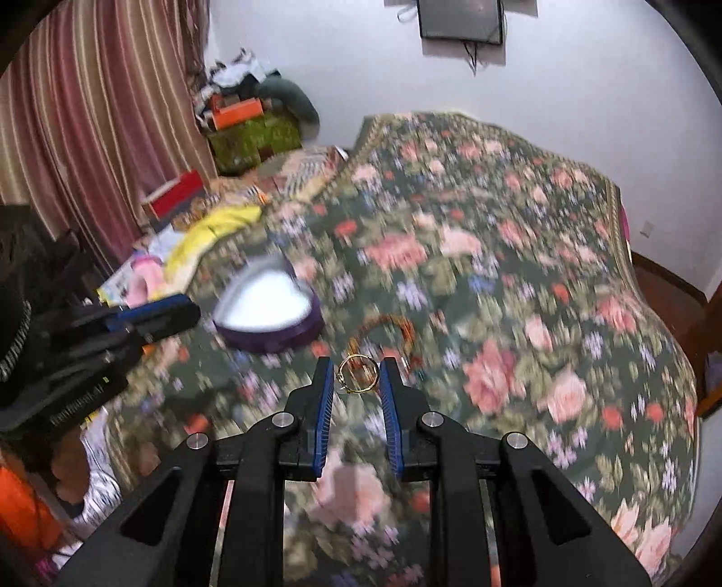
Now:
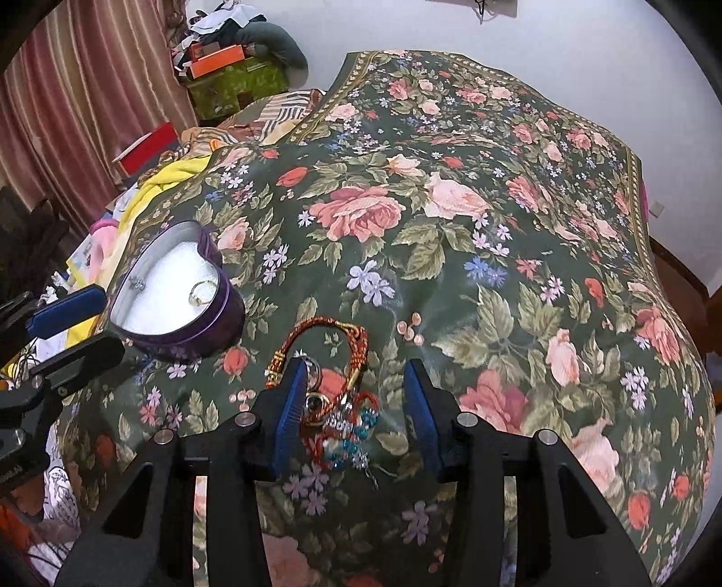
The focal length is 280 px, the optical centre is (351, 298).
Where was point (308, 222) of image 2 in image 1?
[366, 260]
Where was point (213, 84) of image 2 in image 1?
[232, 135]
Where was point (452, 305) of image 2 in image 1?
[462, 305]
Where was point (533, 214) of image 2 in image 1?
[517, 249]
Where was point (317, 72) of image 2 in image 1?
[326, 126]
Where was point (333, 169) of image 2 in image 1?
[375, 223]
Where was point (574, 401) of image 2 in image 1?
[549, 357]
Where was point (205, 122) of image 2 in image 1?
[226, 172]
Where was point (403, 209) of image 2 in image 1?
[427, 251]
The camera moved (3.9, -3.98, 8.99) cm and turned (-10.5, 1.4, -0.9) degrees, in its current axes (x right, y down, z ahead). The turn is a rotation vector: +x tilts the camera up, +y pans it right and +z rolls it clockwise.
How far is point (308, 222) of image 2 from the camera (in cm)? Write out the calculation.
Same point in image 1: (366, 260)
Lens distortion: small
With the camera's turn undone = (366, 260) rotated by (10.5, -1.4, 0.9) degrees = (361, 206)
Disparity in x = 361 - 308 = 53 px
Pixels from centre = 361 - 351 = 10 px
Depth = (focal length * move right - pixels from centre * move ahead) / disparity = (280 * 3.9 - 10 * 8.99) / 53 = (1092 - 89.9) / 53 = 1002.1 / 53 = 18.9 cm
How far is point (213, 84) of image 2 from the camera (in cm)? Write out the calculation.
Same point in image 1: (232, 135)
Lens distortion: too large to triangulate
Depth ≈ 103.4 cm
